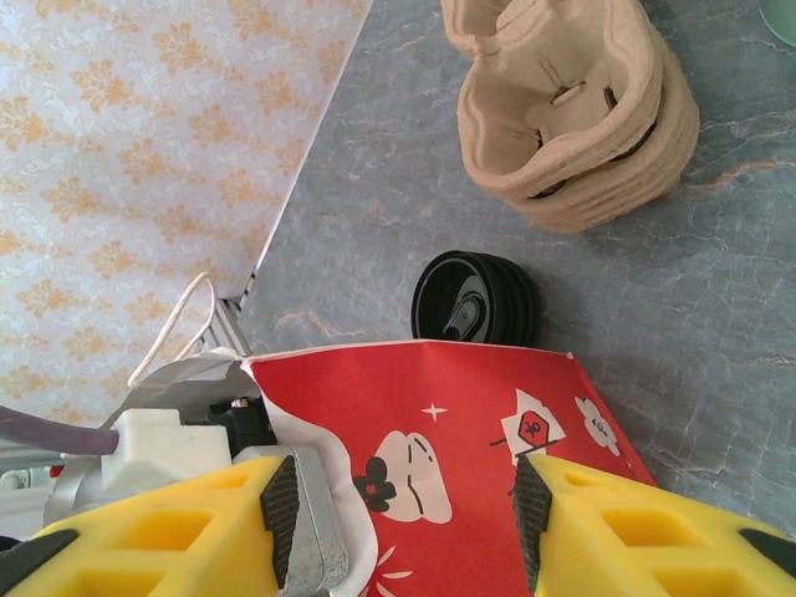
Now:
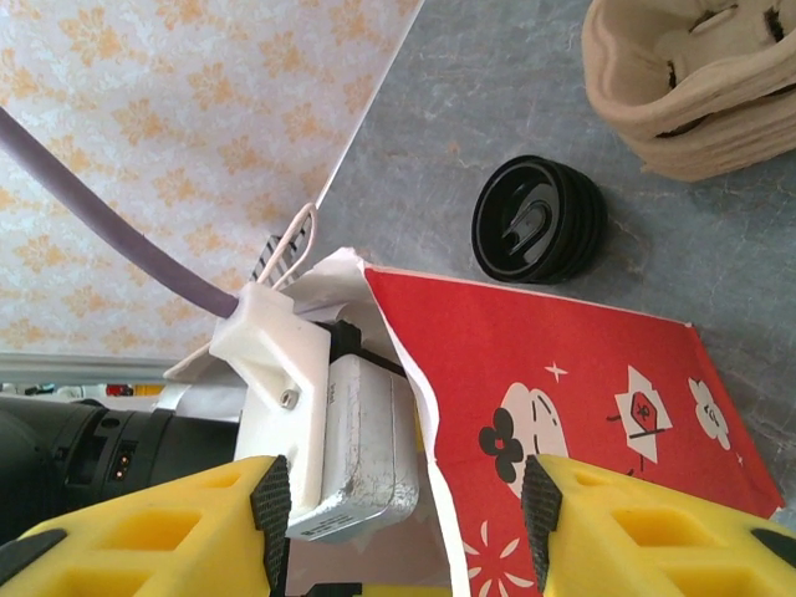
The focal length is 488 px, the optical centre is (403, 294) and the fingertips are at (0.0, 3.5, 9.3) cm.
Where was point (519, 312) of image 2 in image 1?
[397, 364]
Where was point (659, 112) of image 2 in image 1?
[520, 181]
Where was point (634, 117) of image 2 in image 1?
[501, 185]
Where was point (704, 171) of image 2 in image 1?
[577, 225]
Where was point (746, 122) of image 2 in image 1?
[597, 184]
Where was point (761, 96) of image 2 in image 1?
[601, 164]
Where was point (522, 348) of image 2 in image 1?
[401, 397]
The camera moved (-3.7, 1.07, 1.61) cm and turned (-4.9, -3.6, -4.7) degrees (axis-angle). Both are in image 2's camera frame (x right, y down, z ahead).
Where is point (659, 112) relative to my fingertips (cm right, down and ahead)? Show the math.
Match in image 1: (520, 181)
Lens distortion: small
With the camera's turn undone = (520, 181) rotated by (4.9, 3.6, 4.7) degrees = (567, 145)
Shift in x = 567 - 659 = -92 px
Pixels from centre = 567 - 403 = 164 px
Depth = (focal length · move right - pixels from centre · move ahead) / shift = (488 · (-3.7) - 164 · 1.61) / (-92) = (-1805.6 - 264.04) / (-92) = -2069.64 / (-92) = 22.5 cm
Right of the camera ≈ 12.0 cm
Down from the camera ≈ -8.5 cm
From the fingertips = (right, down, depth) - fingertips = (12.0, -8.5, 22.5) - (0.0, 3.5, 9.3) = (12.0, -12.0, 13.2) cm
If I closed now, would that point be between the fingertips? no
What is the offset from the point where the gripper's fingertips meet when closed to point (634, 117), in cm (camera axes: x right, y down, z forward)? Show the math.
Match in image 1: (501, 185)
Lens distortion: small
With the camera's turn undone = (501, 185) rotated by (4.9, 3.6, 4.7) degrees = (547, 148)
Shift in x = 547 - 634 = -87 px
Pixels from centre = 547 - 403 = 144 px
Depth = (focal length · move right - pixels from centre · move ahead) / shift = (488 · (-3.7) - 144 · 1.61) / (-87) = (-1805.6 - 231.84) / (-87) = -2037.44 / (-87) = 23.4 cm
Right of the camera ≈ 11.2 cm
Down from the camera ≈ -8.6 cm
From the fingertips = (right, down, depth) - fingertips = (11.2, -8.6, 23.4) - (0.0, 3.5, 9.3) = (11.2, -12.1, 14.1) cm
If I closed now, would that point be between the fingertips? no
